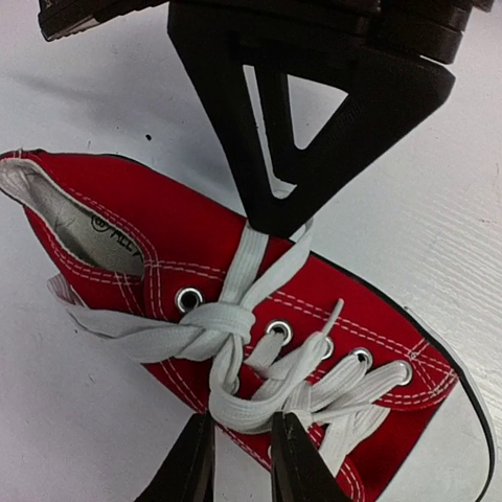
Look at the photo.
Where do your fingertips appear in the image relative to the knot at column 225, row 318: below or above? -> below
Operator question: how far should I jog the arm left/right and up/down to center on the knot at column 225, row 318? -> left by 0.7 centimeters, up by 2.0 centimeters
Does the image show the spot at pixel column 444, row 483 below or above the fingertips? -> below
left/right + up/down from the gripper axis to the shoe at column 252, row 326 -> right by 0.1 centimeters, up by 1.3 centimeters
